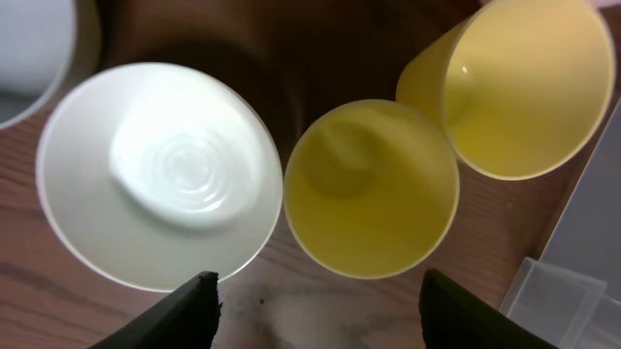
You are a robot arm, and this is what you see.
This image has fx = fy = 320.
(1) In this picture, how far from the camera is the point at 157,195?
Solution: 0.206m.
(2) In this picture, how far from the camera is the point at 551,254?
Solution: 0.244m.
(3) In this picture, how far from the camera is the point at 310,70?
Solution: 0.200m.
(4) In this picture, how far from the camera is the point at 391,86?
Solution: 0.207m.
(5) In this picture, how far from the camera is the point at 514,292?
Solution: 0.248m.
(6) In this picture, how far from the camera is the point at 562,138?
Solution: 0.144m.
